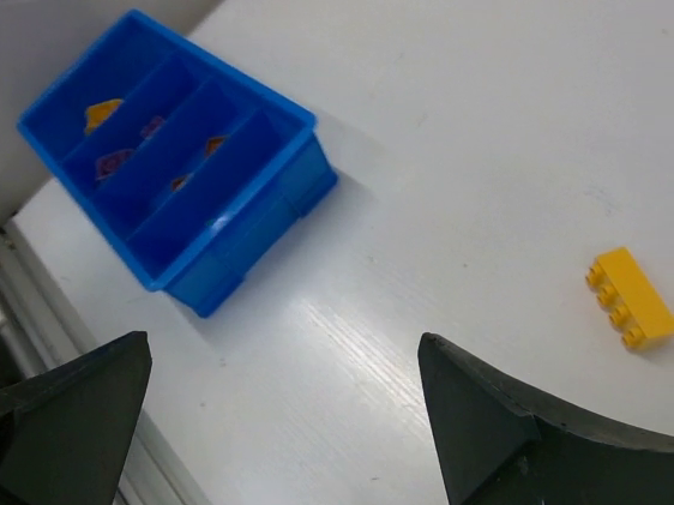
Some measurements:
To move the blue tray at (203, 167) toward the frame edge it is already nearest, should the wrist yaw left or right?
right
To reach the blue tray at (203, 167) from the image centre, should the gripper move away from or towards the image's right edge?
away from
